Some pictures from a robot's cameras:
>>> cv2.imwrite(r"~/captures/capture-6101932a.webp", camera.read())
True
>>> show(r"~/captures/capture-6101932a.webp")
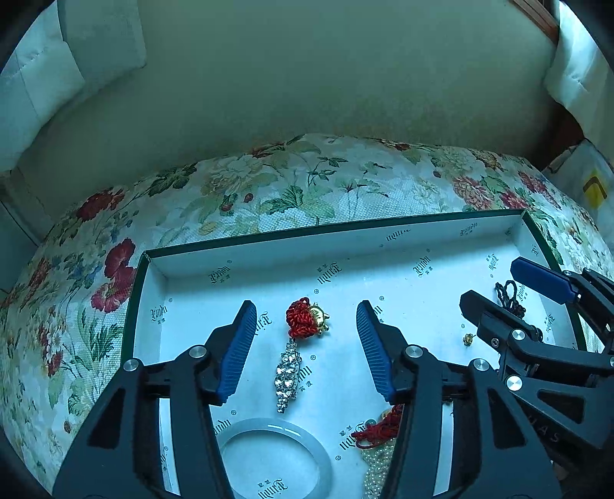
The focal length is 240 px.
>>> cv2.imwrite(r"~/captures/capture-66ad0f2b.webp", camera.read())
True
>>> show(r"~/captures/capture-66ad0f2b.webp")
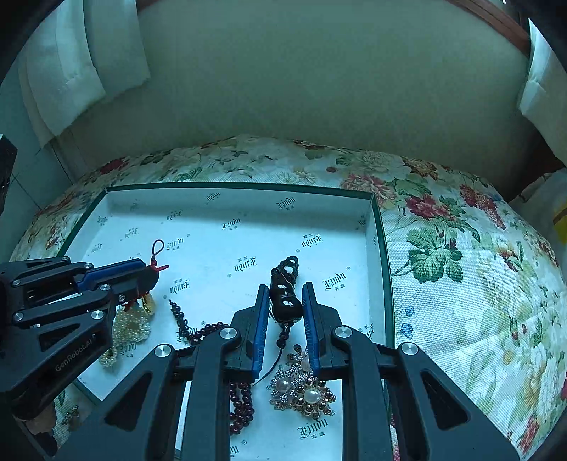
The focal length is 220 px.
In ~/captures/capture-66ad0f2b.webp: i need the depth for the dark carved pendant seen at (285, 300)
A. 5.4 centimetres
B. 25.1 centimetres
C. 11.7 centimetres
C. 11.7 centimetres
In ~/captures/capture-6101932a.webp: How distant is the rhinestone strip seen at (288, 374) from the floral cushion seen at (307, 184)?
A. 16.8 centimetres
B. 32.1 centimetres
A. 16.8 centimetres
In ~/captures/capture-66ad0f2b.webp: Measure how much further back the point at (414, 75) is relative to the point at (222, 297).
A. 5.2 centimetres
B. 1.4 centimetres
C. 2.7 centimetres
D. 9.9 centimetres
D. 9.9 centimetres
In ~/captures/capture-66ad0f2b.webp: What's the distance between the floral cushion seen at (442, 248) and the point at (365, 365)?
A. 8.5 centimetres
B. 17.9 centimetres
B. 17.9 centimetres
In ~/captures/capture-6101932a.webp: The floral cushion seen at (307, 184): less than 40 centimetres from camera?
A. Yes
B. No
A. Yes
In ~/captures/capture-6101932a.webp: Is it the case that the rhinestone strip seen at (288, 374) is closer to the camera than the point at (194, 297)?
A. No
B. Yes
B. Yes
